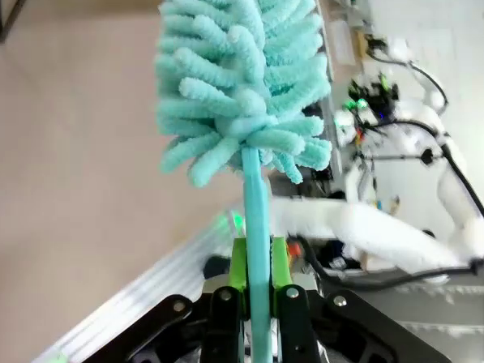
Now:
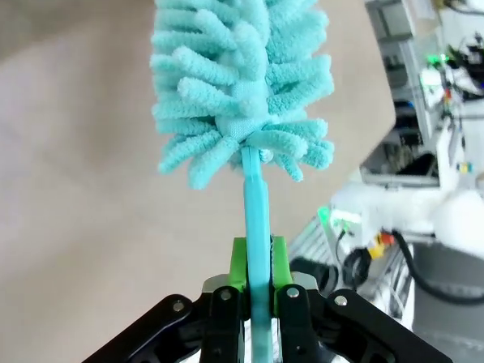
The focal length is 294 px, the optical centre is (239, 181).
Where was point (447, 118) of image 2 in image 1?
[359, 158]
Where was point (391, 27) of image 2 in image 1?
hidden
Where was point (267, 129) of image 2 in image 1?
moved
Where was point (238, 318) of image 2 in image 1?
on the gripper
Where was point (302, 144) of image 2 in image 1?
moved
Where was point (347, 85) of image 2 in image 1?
hidden
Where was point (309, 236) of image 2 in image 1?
[223, 237]
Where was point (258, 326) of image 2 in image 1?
moved
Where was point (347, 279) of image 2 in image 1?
hidden
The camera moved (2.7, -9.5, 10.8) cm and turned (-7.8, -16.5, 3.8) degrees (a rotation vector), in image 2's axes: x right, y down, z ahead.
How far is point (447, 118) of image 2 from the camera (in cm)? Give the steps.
Same point in image 1: (359, 158)
Lens distortion: too large to triangulate
Depth ≈ 167.7 cm
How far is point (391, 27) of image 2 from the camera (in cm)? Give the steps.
Same point in image 1: hidden, so can't triangulate
Depth ≈ 253.4 cm
